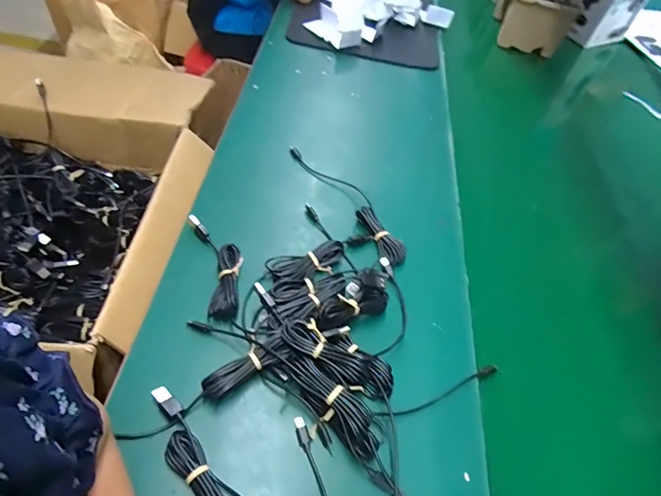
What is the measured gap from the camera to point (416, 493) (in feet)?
1.23

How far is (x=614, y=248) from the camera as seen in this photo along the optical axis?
717mm

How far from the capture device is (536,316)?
77.0cm

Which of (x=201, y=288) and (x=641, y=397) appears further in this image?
(x=641, y=397)

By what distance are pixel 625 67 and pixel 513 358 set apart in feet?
2.56

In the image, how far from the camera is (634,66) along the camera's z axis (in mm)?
1030

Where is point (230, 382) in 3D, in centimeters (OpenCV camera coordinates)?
(-9.1, 12.1, 39.3)

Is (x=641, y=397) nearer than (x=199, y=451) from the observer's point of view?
No

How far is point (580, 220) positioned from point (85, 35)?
4.331ft

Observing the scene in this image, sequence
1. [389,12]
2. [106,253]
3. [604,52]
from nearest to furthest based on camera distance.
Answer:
[106,253], [389,12], [604,52]

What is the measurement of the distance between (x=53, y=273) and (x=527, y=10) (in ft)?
3.22

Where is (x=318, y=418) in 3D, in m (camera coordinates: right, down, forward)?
(-0.011, 0.157, 0.400)

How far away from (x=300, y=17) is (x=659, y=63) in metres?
0.83

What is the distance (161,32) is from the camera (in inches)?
57.06

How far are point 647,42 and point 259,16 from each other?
93.2cm

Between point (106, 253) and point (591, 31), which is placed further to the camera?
point (591, 31)

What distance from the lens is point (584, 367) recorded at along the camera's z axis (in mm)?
700

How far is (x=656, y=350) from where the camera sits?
25.18 inches

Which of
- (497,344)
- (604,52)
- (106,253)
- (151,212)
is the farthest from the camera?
(604,52)

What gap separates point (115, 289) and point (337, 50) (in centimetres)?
58.4

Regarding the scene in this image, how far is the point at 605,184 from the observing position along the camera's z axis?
29.63 inches

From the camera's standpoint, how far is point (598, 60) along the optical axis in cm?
104.9

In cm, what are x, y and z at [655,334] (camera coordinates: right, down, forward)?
(48.5, 12.9, 64.8)
